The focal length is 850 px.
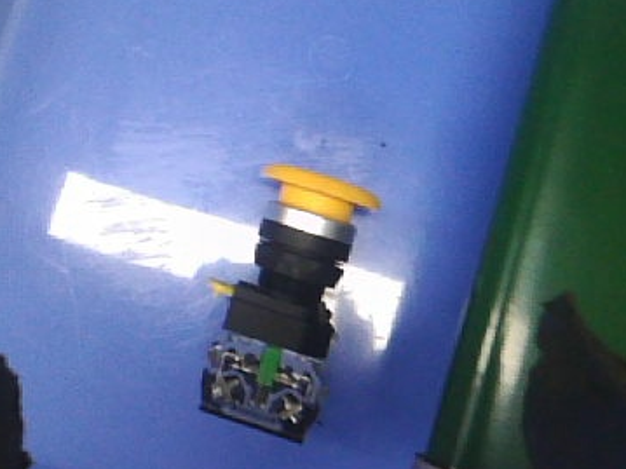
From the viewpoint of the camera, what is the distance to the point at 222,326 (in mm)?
257

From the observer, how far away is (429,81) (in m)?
0.292

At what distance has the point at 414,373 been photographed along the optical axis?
0.939 feet

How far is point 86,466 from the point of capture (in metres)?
0.278

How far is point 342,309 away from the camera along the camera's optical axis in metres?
0.287

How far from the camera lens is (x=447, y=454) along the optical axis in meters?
0.222

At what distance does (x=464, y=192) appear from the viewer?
290 mm

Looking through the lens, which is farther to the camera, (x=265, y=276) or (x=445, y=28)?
(x=445, y=28)

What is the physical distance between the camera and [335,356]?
0.286 meters

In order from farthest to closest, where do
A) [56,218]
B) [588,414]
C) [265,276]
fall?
[56,218]
[265,276]
[588,414]

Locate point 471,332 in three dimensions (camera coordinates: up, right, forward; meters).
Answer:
(-0.026, 0.042, 0.228)

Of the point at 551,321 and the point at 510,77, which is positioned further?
the point at 510,77

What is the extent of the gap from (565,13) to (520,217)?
0.057 m

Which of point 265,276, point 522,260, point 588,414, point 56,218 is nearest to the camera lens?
point 588,414

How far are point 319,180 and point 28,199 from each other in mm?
101

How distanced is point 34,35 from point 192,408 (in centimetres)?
13.7

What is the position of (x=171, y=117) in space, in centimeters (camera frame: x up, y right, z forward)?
(4.0, -4.8, 28.8)

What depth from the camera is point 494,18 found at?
0.294 meters

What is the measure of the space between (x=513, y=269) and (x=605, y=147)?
0.041 m

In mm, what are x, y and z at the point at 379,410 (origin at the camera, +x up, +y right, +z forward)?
(-58, 22, 285)

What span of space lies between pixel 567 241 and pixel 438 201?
0.068 m

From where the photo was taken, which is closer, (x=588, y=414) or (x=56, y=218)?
(x=588, y=414)

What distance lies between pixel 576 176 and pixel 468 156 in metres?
0.065
